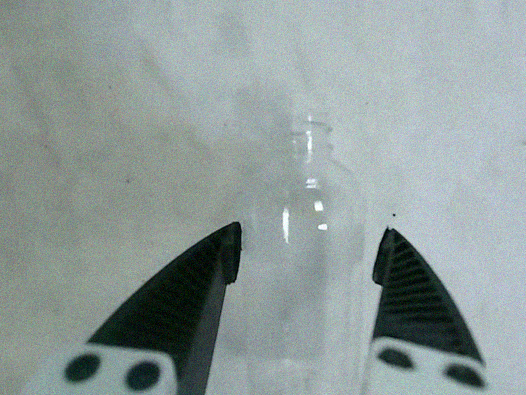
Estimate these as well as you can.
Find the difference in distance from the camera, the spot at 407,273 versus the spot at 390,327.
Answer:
0.021 m.
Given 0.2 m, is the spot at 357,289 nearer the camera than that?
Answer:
Yes.
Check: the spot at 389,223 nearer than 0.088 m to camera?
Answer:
No.
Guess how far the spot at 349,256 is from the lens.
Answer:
0.149 m.
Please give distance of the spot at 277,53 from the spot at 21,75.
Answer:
0.097 m.
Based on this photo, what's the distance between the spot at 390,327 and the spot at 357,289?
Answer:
0.070 m.
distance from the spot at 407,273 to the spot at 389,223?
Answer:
0.046 m.
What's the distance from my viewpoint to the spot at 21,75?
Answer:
0.141 m.
